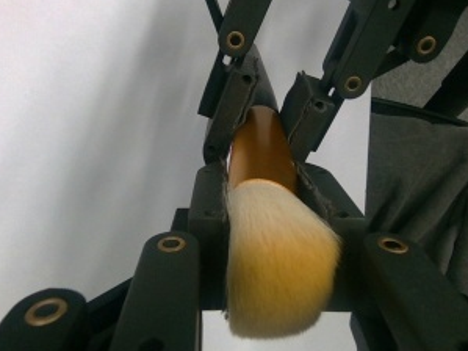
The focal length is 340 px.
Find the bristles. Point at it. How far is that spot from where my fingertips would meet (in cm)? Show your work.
Where the fingertips would meet: at (260, 191), depth ≈ 11.4 cm
Bristles: at (279, 270), depth ≈ 6.6 cm
Forward = object depth - fingertip depth = 6.6 - 11.4 = -4.8 cm
Right of the fingertips ≈ 0.0 cm
Down from the fingertips ≈ 1.2 cm
Distance = √(forward² + right² + down²) = √((-4.8)² + 0.0² + 1.2²) = 4.9 cm
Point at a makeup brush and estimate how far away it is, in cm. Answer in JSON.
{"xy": [276, 240], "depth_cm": 6.8}
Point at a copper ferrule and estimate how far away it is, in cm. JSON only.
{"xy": [260, 149], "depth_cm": 9.4}
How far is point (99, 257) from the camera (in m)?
0.18
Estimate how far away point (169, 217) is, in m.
0.19
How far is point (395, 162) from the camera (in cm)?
34.3
